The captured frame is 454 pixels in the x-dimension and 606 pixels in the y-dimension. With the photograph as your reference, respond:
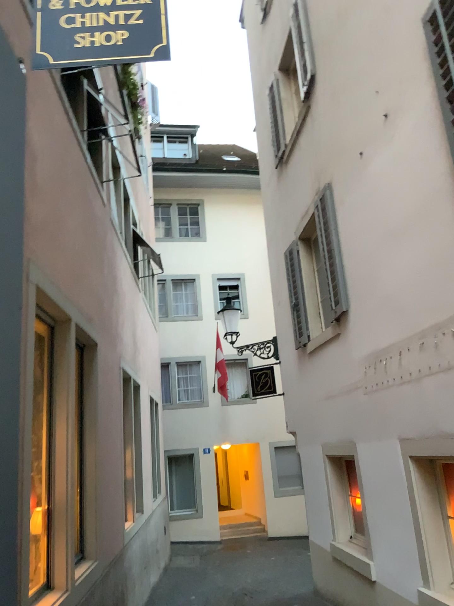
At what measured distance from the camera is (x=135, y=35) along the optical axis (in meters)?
2.64

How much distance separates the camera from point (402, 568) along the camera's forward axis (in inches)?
171

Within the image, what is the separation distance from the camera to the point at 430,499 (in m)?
4.16

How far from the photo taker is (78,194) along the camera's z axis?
16.1 feet

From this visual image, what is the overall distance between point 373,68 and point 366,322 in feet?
7.76

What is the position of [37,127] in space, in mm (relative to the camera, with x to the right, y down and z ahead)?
(-1337, -1197, 3590)

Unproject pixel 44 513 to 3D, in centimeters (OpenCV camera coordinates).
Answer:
(-137, 164, 382)

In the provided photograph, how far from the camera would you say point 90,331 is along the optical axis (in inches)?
192

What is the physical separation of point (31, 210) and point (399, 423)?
339 cm

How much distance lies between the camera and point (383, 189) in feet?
14.7

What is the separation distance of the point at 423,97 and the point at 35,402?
3.74 metres

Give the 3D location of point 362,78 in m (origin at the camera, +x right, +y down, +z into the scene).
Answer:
(1.33, -2.14, 4.96)

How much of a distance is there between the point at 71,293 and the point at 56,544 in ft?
6.42

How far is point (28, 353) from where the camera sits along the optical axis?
278cm

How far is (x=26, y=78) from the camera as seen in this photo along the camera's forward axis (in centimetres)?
344

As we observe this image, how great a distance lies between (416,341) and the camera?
401 centimetres
